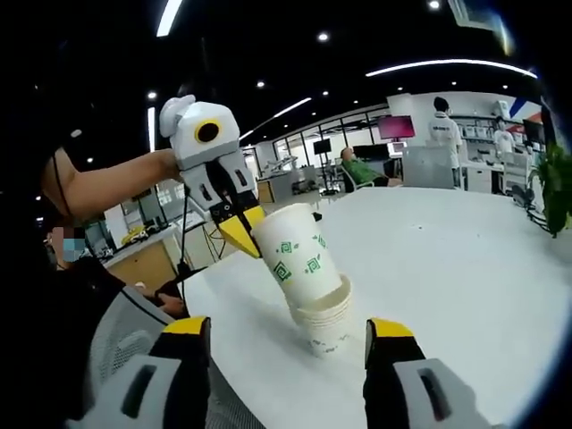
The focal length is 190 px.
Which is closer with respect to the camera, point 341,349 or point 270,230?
point 270,230

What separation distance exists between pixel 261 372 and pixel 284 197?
5132 millimetres

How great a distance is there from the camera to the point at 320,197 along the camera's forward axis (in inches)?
178.50

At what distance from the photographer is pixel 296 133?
5.335 meters

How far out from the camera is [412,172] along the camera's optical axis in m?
1.264

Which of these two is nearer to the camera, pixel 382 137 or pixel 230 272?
pixel 230 272

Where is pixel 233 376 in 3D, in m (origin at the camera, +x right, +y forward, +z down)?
(-0.078, 0.205, 0.216)

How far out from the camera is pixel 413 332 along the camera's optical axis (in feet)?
0.658

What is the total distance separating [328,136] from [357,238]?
565.2 cm

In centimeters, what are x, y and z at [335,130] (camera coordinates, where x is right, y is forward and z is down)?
(148.6, 507.5, -302.3)

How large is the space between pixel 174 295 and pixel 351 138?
568.4 centimetres

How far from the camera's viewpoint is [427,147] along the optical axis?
1.119m

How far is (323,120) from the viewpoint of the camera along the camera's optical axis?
5.094m

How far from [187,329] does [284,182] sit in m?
5.283

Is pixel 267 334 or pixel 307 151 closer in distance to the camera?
pixel 267 334

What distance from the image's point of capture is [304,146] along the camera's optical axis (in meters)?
5.320

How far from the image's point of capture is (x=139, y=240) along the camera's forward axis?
1462mm
